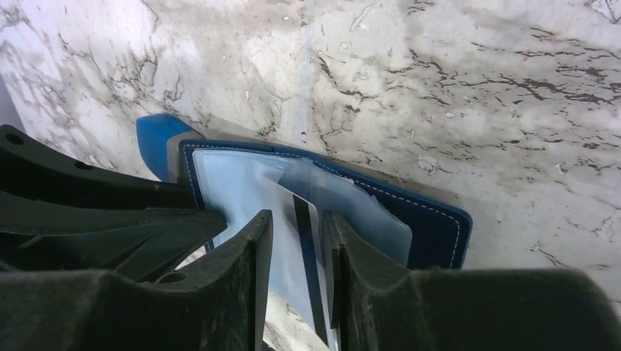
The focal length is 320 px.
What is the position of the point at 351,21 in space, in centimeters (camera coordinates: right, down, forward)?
(1.5, -6.0, 12.1)

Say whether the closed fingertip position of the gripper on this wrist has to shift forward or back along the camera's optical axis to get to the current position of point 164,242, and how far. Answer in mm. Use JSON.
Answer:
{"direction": "forward", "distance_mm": 30}

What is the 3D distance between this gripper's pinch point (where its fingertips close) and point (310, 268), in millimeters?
33

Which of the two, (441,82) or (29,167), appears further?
(29,167)

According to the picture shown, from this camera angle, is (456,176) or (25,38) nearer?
(456,176)

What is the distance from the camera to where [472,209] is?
122mm

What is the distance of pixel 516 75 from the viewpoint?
0.319ft

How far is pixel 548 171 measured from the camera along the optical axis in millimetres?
102

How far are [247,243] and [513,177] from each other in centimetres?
9.4

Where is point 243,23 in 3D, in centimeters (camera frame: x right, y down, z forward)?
(-3.3, -7.4, 15.1)

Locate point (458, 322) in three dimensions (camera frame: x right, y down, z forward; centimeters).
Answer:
(1.5, 1.5, 3.3)

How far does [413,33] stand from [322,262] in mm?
107

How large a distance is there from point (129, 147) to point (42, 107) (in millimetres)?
209

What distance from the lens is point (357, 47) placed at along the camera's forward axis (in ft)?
0.41

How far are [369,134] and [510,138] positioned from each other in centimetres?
5.2

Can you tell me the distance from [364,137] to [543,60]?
0.07 m

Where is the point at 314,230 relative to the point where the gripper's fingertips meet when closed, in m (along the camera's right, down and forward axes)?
(0.008, 0.007, 0.004)

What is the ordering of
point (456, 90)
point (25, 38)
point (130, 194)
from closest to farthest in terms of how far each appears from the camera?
point (456, 90), point (130, 194), point (25, 38)

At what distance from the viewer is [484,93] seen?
0.10m

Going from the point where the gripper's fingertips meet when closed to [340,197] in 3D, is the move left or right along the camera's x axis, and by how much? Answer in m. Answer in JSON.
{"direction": "right", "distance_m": 0.019}

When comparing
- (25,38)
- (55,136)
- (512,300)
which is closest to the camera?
(512,300)

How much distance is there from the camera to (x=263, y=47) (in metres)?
0.15

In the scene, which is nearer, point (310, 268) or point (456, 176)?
point (456, 176)

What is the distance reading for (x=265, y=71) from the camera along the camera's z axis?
6.12 inches

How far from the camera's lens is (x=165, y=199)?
0.636 feet

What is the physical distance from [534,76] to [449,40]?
28mm

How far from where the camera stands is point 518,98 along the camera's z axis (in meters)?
0.10
